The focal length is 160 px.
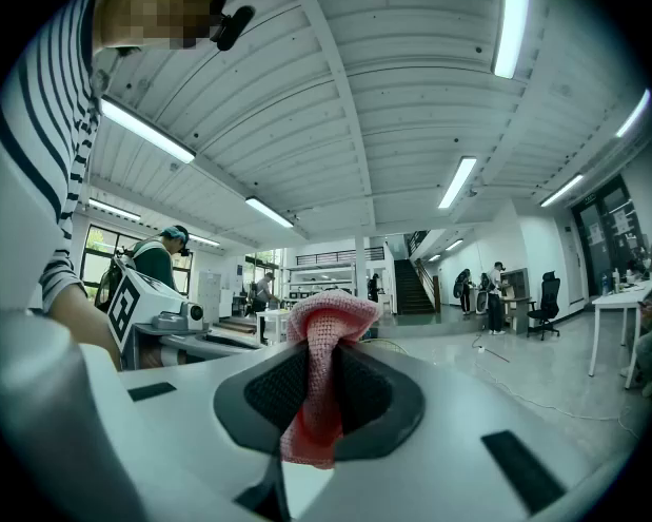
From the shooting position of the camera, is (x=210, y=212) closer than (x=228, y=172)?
No

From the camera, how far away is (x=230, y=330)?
4022 millimetres

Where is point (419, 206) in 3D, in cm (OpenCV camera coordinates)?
(202.1, -118.2, 305.9)

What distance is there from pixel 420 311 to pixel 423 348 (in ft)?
9.288

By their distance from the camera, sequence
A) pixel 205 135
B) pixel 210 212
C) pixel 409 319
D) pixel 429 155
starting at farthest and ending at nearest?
1. pixel 409 319
2. pixel 210 212
3. pixel 429 155
4. pixel 205 135

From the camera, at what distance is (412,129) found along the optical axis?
140.5cm

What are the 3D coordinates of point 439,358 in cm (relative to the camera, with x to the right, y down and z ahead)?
(186.7, 158.2, 204.4)

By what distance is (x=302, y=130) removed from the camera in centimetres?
148.0

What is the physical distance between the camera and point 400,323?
3922 millimetres

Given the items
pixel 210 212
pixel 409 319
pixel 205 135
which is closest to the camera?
pixel 205 135

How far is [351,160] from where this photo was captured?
197.0 centimetres

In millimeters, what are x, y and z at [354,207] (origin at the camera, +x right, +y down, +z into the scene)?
(588, -1110, 3171)

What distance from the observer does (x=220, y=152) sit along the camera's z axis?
5.235ft

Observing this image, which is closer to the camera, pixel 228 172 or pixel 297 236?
pixel 228 172

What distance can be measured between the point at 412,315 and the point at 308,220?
434.1cm

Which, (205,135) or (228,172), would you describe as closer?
(205,135)

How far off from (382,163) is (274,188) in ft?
5.782

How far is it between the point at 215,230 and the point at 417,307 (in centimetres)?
688.9

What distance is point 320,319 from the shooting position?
9.8 centimetres

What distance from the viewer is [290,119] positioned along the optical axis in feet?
4.375

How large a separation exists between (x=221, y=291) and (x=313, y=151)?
5.416 m

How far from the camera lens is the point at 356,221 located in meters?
3.876

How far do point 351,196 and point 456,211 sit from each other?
2.521 metres
